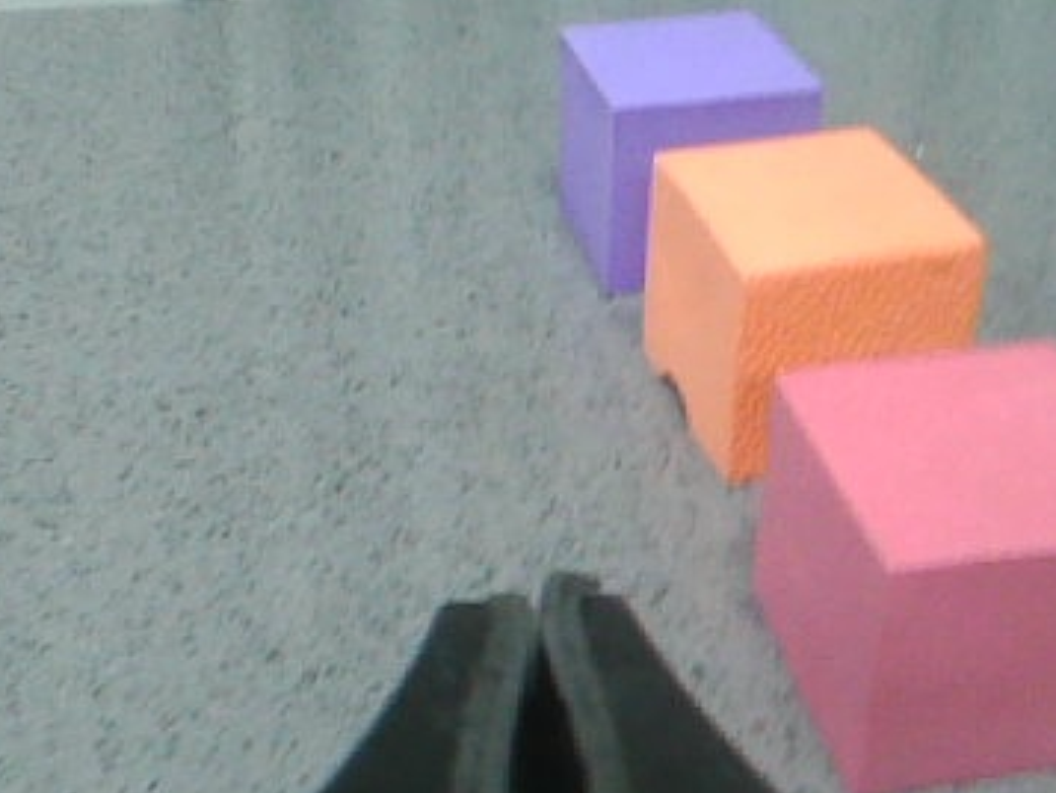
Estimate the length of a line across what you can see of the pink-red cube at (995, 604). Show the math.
Actual span ≈ 7.9 cm
Endpoints: (957, 352), (1021, 771)
Span in pixels = sqrt((1021 - 957)^2 + (771 - 352)^2) = 424 px
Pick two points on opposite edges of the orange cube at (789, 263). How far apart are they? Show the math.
Actual span ≈ 8.2 cm
Endpoints: (649, 351), (928, 177)
Span in pixels = sqrt((928 - 649)^2 + (351 - 177)^2) = 329 px
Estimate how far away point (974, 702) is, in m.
0.26
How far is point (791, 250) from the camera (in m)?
0.32
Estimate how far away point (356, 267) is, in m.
0.43
